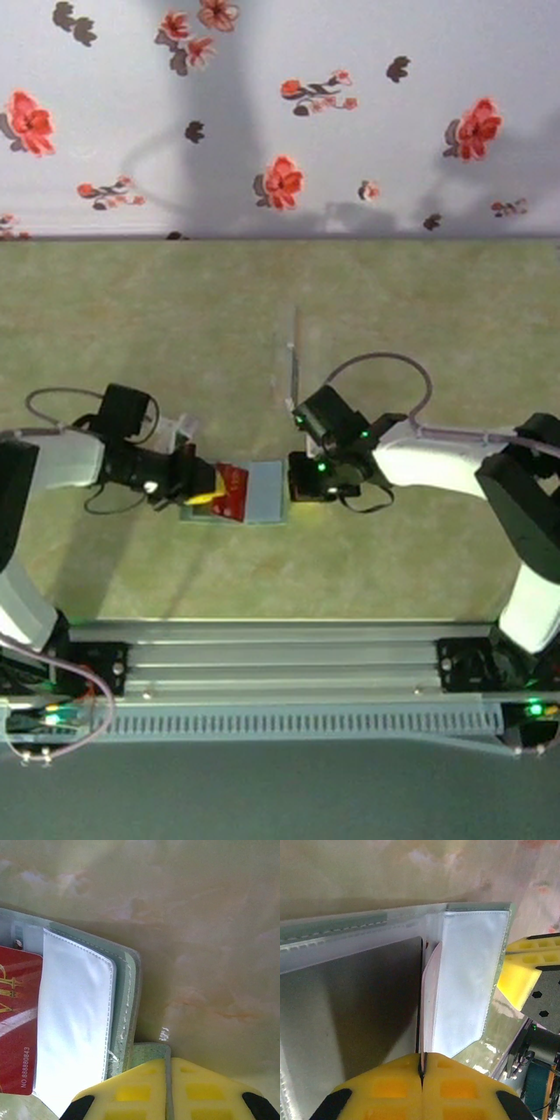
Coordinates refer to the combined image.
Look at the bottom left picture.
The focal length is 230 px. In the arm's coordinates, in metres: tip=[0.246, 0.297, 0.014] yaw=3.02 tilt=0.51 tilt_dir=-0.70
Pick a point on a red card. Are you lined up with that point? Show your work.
Red card: pixel (1, 1014)
Spot straight below the gripper: (170, 1066)
Error right in the image ≈ -0.087 m
Error up in the image ≈ 0.018 m
Image right, in the arm's axes = (cos(yaw), sin(yaw)) = (cos(3.02), sin(3.02)) = (-0.993, 0.121)
Image up, in the arm's axes = (-sin(yaw), cos(yaw)) = (-0.121, -0.993)
Move = error right * image right + error up * image up = -0.087 * (-0.993, 0.121) + 0.018 * (-0.121, -0.993) = (0.084, -0.028) m
Target = tip + move = (0.246, 0.297) + (0.084, -0.028) = (0.330, 0.269) m
Distance to move = sqrt(0.084^2 + (-0.028)^2) = 0.089 m
Lined up (within 0.02 m)? 0.089 >= 0.02, so no
